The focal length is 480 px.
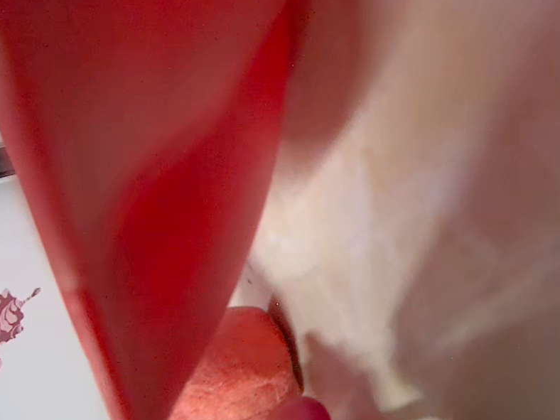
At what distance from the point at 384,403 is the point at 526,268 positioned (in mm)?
64

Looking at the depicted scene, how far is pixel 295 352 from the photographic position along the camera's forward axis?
160mm

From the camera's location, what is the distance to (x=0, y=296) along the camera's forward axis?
73.7 cm

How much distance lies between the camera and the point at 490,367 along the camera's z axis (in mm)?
76

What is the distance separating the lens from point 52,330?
73.8cm

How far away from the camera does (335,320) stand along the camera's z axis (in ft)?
0.410

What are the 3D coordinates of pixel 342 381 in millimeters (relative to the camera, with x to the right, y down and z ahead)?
(18, 44, 133)

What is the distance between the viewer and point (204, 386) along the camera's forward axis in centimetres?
14.6

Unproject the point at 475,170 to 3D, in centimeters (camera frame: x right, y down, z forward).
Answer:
(2.9, -0.5, 6.6)

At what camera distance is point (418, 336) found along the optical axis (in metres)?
0.092

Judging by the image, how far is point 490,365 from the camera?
0.076 metres

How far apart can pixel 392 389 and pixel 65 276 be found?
71mm

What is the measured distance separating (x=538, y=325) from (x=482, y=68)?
0.036 metres

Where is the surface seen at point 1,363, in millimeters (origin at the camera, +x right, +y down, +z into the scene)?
(-331, 177, 714)

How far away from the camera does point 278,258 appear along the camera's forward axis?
146 millimetres
